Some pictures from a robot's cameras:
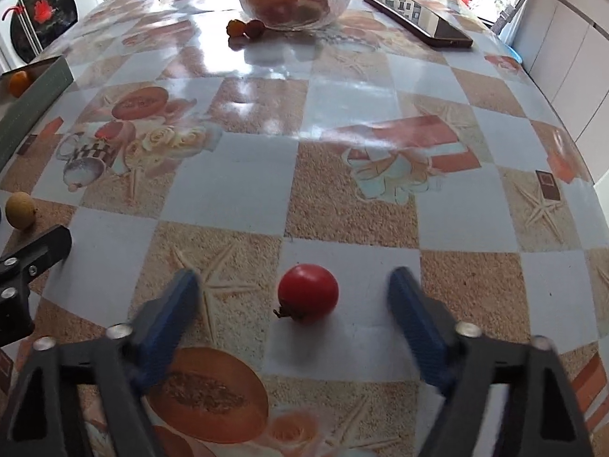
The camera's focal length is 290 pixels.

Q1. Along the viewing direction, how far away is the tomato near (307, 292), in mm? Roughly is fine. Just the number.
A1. 98

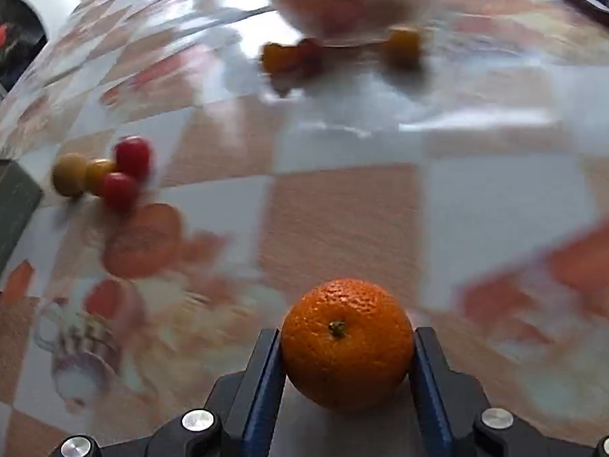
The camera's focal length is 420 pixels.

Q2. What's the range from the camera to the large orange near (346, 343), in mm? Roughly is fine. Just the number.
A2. 101

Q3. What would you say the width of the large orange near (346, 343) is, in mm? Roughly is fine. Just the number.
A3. 34

